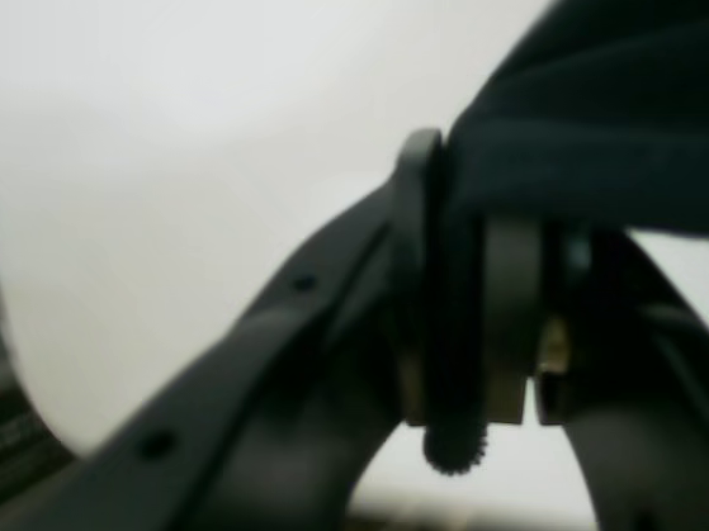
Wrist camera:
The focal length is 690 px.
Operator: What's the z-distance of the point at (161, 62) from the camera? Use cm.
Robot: Roughly 29.2 centimetres.
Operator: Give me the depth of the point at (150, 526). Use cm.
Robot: The camera is 5.8 centimetres from the point at (150, 526).
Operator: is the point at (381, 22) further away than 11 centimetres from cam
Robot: Yes.
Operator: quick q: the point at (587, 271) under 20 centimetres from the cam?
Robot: Yes.
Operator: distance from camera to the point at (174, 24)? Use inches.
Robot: I'd estimate 11.1 inches.
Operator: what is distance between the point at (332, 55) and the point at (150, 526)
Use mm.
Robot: Roughly 204 millimetres.
